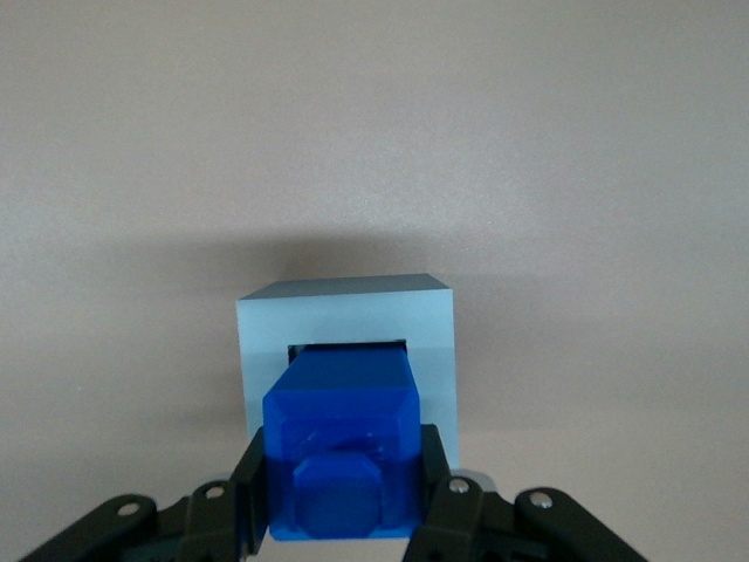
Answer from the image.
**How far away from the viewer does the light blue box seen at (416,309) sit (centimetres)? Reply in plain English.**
The light blue box seen at (416,309) appears at a camera distance of 19.1 cm.

